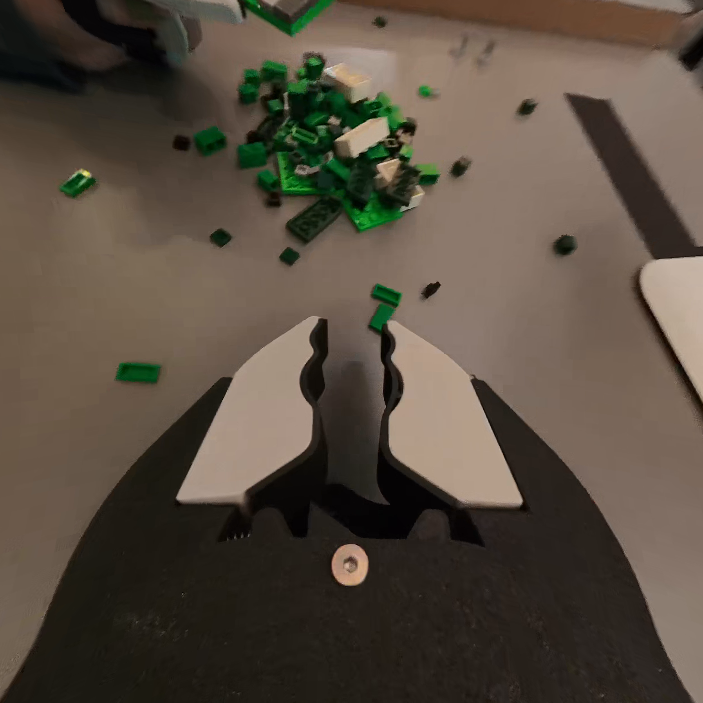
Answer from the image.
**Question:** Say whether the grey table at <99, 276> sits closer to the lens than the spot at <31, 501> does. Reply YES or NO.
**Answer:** NO

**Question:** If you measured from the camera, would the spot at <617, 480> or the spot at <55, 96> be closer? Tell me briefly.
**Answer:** Should be the spot at <617, 480>.

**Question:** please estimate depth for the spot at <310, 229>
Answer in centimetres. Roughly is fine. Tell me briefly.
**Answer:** About 18cm.

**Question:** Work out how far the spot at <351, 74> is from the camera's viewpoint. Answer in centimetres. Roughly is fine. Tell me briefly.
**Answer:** Around 22cm.

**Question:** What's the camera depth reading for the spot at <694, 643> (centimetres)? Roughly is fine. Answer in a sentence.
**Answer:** I'd say 14cm.

